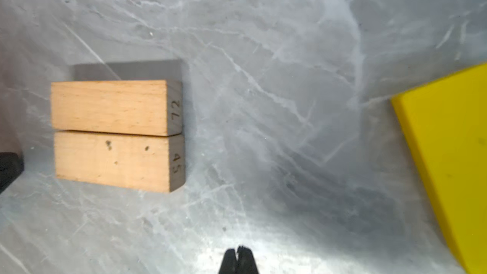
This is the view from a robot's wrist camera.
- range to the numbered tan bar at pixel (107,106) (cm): 13
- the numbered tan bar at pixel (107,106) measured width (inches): 1
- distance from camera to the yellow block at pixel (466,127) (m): 0.08
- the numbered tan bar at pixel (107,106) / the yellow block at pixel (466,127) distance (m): 0.15
